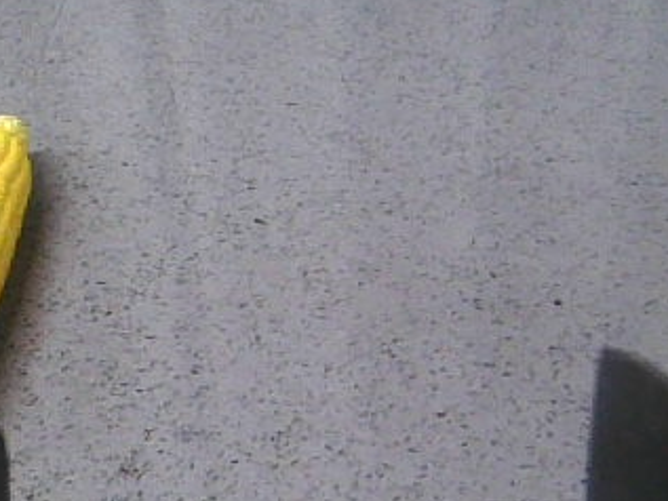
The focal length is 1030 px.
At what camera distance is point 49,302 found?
1.303 feet

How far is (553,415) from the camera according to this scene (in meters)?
0.351

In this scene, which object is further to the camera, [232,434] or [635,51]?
[635,51]

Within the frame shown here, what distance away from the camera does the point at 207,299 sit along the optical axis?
1.303ft

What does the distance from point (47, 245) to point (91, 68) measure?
14.9cm

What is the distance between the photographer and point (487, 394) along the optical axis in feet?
1.176

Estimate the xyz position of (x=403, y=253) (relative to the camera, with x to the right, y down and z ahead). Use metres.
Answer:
(0.028, 0.001, 0.417)

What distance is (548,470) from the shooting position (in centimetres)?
33.4

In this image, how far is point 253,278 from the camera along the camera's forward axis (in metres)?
0.407

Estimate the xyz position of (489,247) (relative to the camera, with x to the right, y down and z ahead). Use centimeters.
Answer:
(6.2, -0.1, 42.0)

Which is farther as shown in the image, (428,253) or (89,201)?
(89,201)

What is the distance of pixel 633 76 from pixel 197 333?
0.271m

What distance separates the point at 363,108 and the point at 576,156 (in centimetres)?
10.4

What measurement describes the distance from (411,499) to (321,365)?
0.064 m

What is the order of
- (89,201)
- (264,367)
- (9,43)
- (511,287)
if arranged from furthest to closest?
(9,43) > (89,201) > (511,287) > (264,367)

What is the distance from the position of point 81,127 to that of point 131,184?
0.193 feet

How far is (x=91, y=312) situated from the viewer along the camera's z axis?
0.393m

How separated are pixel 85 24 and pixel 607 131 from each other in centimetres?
29.5

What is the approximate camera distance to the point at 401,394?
359 millimetres

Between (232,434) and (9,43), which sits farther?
(9,43)

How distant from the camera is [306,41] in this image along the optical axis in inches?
22.07

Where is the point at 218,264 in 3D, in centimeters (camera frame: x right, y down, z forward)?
(-4.6, 0.5, 41.4)

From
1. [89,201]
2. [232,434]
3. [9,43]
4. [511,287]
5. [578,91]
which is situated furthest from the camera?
[9,43]
